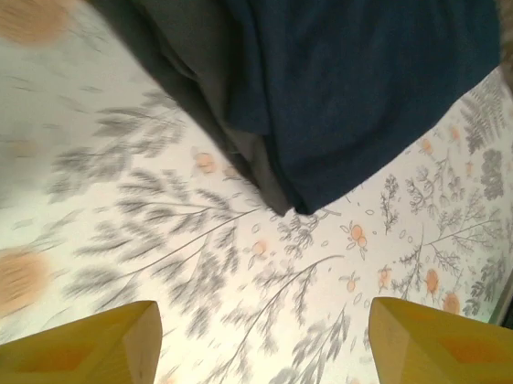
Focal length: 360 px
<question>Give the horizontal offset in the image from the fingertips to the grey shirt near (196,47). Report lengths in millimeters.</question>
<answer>36 millimeters left.</answer>
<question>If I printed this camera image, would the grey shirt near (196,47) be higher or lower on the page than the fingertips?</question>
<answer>Higher.</answer>
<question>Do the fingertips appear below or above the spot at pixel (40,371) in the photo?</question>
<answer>Above.</answer>
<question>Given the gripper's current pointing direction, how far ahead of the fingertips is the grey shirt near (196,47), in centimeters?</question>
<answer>13.4 centimeters.</answer>
